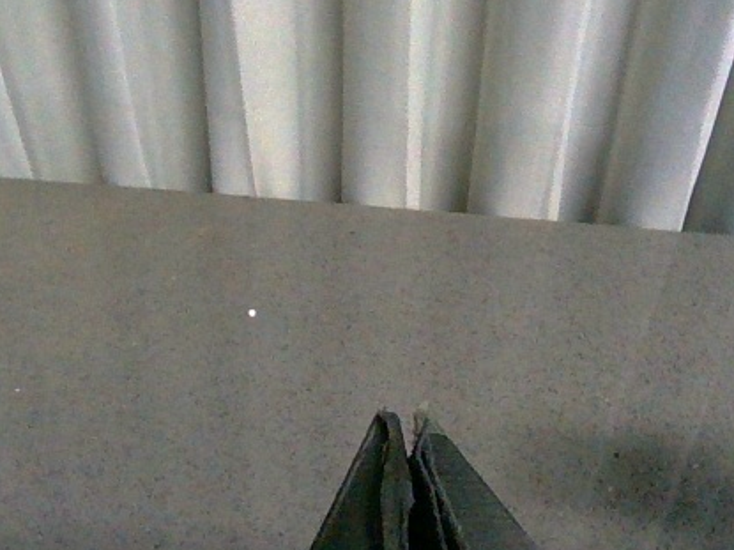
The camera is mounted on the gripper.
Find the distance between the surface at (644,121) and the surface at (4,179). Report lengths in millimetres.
643mm
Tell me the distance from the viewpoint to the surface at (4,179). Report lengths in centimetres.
73.3cm
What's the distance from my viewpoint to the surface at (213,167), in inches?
27.9in
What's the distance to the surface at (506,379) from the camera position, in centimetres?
48.8cm
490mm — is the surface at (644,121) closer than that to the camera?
nope
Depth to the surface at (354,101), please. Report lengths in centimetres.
66.3cm
